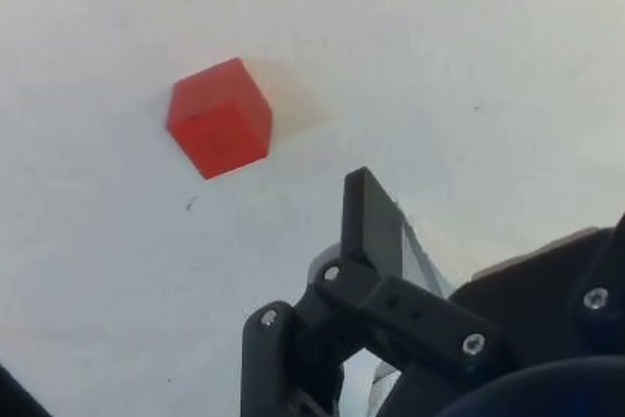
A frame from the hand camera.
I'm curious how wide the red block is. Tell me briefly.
It's about 6.7 centimetres across.
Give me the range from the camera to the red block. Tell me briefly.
Approximately 56.7 centimetres.
